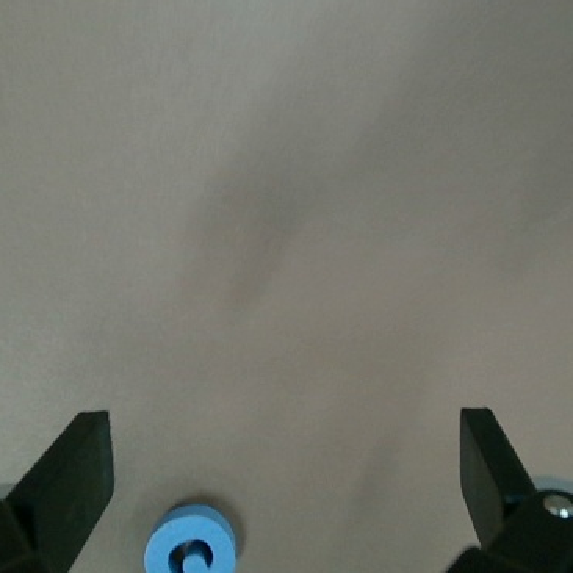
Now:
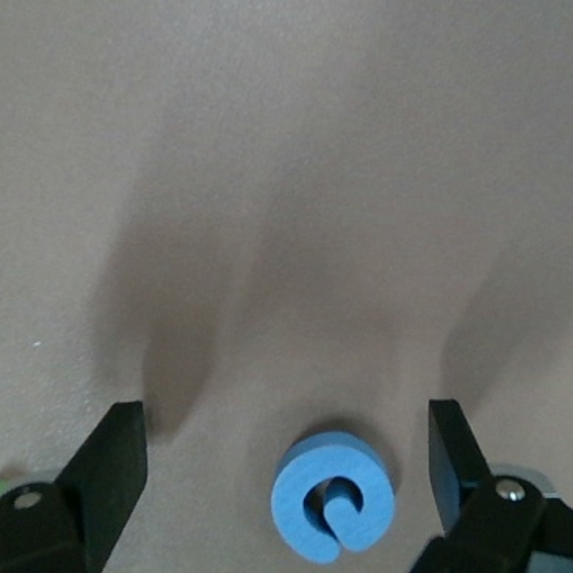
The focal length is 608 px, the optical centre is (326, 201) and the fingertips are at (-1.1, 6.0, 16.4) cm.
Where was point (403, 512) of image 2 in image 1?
[243, 572]
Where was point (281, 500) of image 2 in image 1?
[152, 552]
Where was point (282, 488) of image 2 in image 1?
[155, 544]
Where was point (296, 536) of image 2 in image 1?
out of view
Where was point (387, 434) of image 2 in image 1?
[240, 511]
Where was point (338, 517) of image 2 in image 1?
[193, 570]
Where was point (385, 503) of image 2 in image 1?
[229, 563]
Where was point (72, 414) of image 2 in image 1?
[6, 467]
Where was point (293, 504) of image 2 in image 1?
[161, 557]
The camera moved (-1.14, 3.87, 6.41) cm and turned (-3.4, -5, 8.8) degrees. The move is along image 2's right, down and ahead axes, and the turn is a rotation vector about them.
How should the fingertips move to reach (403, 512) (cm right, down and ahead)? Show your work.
In image 1: (243, 572)
Lens distortion: small
With the camera's turn undone = (243, 572) rotated by (3.4, 5, -8.8) degrees = (351, 527)
Parallax in x = 351 - 403 = -52 px
Pixels from centre = 351 - 326 = 25 px
Depth = (focal length * move right - pixels from centre * move ahead) / parallax = (608 * (-1.14) - 25 * 6.41) / (-52) = (-693.12 - 160.25) / (-52) = -853.37 / (-52) = 16.4 cm
Right of the camera = (x - centre x) * depth / focal length = (403 - 326) * 16.4 / 608 = 2.1 cm
Down from the camera = (y - centre y) * depth / focal length = (512 - 201) * 16.4 / 608 = 8.4 cm
From the fingertips = (right, down, depth) - fingertips = (2.1, 8.4, 16.4) - (-1.1, 6.0, 16.4) = (3.2, 2.4, 0.0) cm
Between the fingers? no
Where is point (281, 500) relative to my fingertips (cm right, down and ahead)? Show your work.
In image 1: (152, 552)
Lens distortion: small
With the camera's turn undone = (152, 552) rotated by (3.4, 5, -8.8) degrees = (262, 517)
Parallax in x = 262 - 281 = -19 px
Pixels from centre = 262 - 326 = -64 px
Depth = (focal length * move right - pixels from centre * move ahead) / parallax = (608 * (-1.14) - (-64) * 6.41) / (-19) = (-693.12 - (-410.24)) / (-19) = -282.88 / (-19) = 14.9 cm
Right of the camera = (x - centre x) * depth / focal length = (281 - 326) * 14.9 / 608 = -1.1 cm
Down from the camera = (y - centre y) * depth / focal length = (500 - 201) * 14.9 / 608 = 7.3 cm
From the fingertips = (right, down, depth) - fingertips = (-1.1, 7.3, 14.9) - (-1.1, 6.0, 16.4) = (0.0, 1.3, -1.5) cm
Between the fingers? maybe
